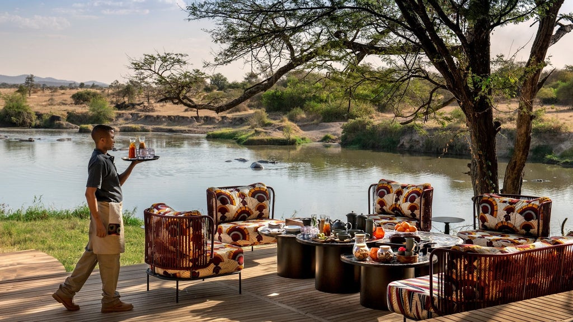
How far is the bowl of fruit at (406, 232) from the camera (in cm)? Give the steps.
Edges: (389, 236), (420, 236)
Physical size ≈ 26.6 cm
Size in the image = 420 - 389 = 31 px
Focal length ≈ 580 px
Depth = focal length · physical size / size in the image = 580 · 26.6 / 31 = 497.7 cm
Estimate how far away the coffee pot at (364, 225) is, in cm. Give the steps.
Edges: (365, 215), (365, 232)
Physical size ≈ 15.6 cm
Size in the image = 232 - 215 = 17 px
Depth = focal length · physical size / size in the image = 580 · 15.6 / 17 = 532.2 cm
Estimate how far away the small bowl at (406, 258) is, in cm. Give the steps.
Edges: (396, 259), (418, 258)
Physical size ≈ 15.8 cm
Size in the image = √((418 - 396)² + (259 - 258)²) = 22 px
Depth = focal length · physical size / size in the image = 580 · 15.8 / 22 = 416.5 cm
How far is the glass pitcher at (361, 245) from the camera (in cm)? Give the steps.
Edges: (361, 233), (360, 260)
Physical size ≈ 20.6 cm
Size in the image = √((361 - 360)² + (260 - 233)²) = 27 px
Depth = focal length · physical size / size in the image = 580 · 20.6 / 27 = 442.5 cm
